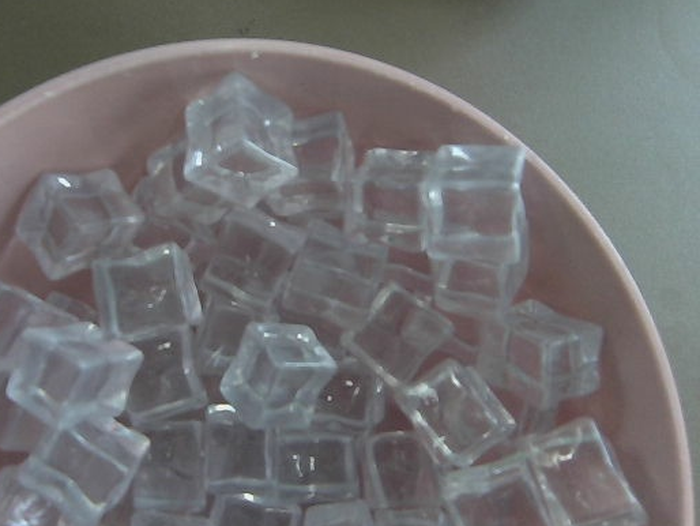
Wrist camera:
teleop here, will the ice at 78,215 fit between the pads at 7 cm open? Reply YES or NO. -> YES.
